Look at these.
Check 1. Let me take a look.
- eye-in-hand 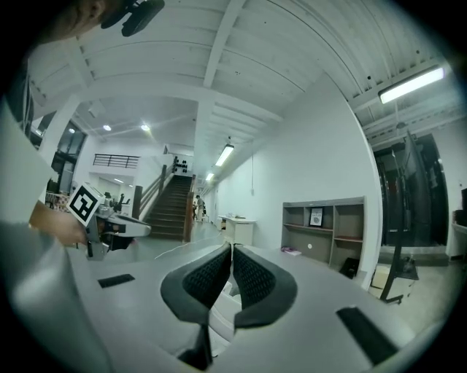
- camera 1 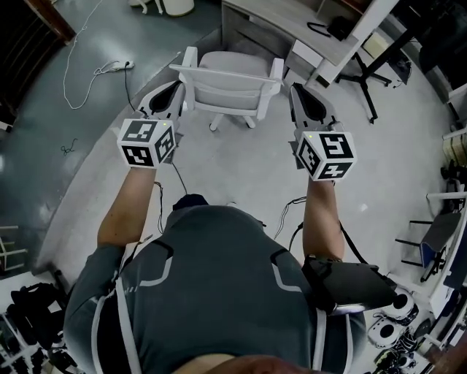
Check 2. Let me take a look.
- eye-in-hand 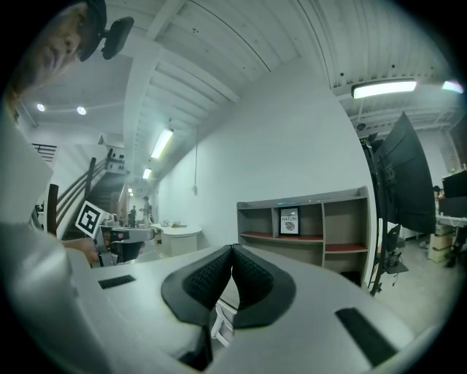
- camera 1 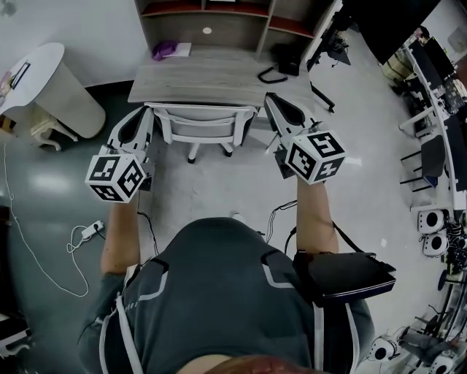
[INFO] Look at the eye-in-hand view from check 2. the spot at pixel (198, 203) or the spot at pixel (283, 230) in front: spot at pixel (283, 230)
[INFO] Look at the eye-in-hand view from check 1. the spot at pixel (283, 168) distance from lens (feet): 5.0
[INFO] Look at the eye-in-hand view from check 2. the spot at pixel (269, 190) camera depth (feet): 2.9
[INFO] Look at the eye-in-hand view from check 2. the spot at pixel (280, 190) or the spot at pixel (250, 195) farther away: spot at pixel (250, 195)
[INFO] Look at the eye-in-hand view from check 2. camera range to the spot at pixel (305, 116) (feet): 2.3
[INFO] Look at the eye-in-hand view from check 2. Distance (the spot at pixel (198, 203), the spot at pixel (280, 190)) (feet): 4.1
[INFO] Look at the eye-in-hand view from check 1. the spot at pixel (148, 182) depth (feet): 9.7
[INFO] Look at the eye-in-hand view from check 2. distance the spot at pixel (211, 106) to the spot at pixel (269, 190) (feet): 5.6
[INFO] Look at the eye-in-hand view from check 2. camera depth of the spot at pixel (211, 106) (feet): 5.2
